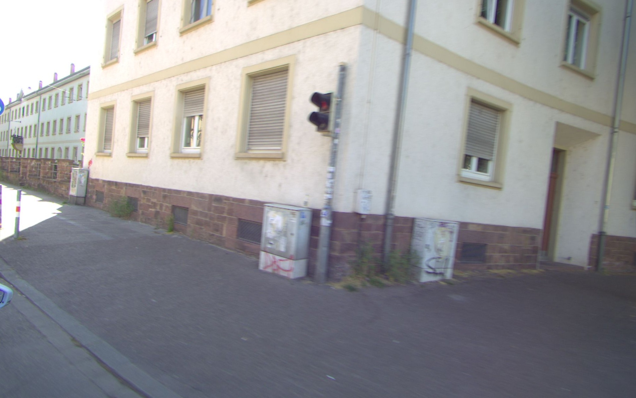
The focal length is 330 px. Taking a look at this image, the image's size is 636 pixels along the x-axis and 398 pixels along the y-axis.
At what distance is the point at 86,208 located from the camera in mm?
11727

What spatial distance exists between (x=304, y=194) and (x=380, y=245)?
152cm

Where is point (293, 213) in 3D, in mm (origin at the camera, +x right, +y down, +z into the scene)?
(-402, 86, 5130)

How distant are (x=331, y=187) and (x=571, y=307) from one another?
14.4ft

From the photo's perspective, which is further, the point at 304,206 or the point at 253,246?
the point at 253,246

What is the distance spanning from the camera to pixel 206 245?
7.09 m

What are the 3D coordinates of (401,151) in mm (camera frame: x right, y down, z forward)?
(1422, -930, 5630)

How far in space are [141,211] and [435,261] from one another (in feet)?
26.1

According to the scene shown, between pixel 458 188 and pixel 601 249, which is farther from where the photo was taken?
pixel 601 249

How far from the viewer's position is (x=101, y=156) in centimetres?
1124

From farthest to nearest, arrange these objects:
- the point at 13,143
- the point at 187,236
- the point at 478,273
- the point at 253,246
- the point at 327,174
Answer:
the point at 13,143, the point at 187,236, the point at 478,273, the point at 253,246, the point at 327,174

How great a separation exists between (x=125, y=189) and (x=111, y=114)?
3285 millimetres

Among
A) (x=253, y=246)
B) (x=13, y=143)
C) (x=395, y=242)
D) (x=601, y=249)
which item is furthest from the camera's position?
(x=13, y=143)

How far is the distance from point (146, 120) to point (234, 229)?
216 inches

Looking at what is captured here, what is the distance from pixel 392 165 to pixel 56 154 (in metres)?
43.6

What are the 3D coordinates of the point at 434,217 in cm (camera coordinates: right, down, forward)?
(218, 17, 621)

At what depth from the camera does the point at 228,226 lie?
675 cm

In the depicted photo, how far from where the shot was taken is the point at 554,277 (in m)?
7.42

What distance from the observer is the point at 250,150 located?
6.68 m

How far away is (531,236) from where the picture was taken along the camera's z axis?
770 centimetres

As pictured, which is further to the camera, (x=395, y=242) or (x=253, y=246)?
(x=253, y=246)

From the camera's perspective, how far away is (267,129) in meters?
6.41

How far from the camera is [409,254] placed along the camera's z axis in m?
5.84
